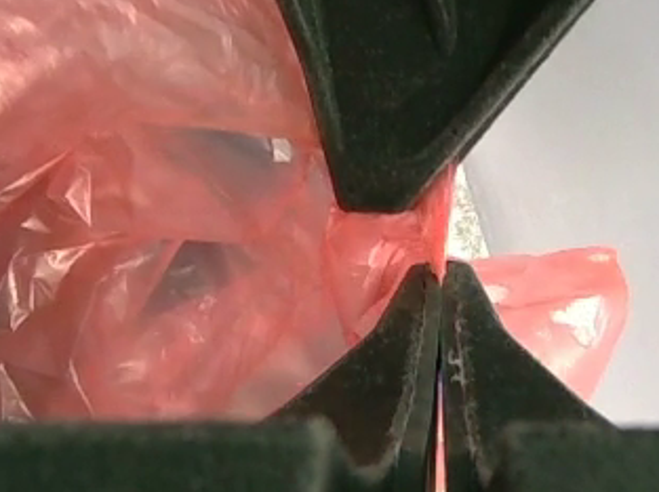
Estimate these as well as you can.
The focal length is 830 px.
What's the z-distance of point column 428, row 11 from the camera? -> 4.5 inches
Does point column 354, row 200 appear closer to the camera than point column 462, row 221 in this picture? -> yes
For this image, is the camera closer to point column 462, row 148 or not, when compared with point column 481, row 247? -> yes
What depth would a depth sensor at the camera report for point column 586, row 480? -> 1.3 inches
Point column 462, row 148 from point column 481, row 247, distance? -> 25.7 inches
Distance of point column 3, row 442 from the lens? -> 1.5 inches
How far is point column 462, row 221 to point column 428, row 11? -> 25.7 inches
